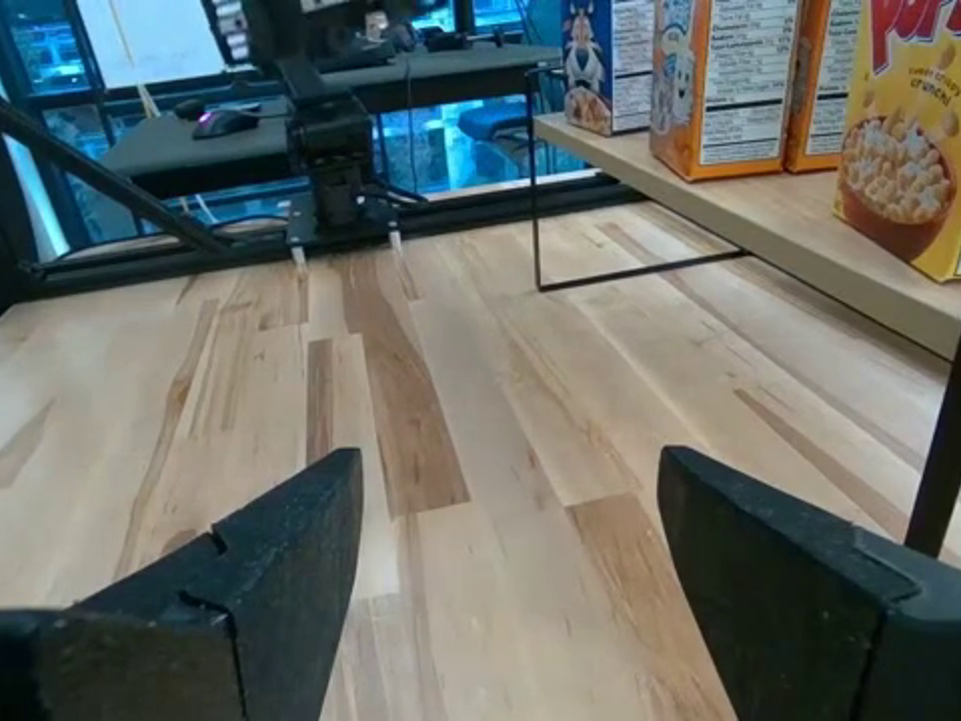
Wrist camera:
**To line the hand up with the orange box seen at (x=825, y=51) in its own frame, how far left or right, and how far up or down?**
Right 0.139 m, up 0.082 m.

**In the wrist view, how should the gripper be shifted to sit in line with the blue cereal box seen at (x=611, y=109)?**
Right 0.085 m, up 0.061 m.

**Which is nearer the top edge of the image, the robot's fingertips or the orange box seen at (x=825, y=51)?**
The orange box seen at (x=825, y=51).

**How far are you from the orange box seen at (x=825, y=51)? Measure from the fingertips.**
0.251 m.

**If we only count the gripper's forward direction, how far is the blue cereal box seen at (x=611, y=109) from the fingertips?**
0.341 m.

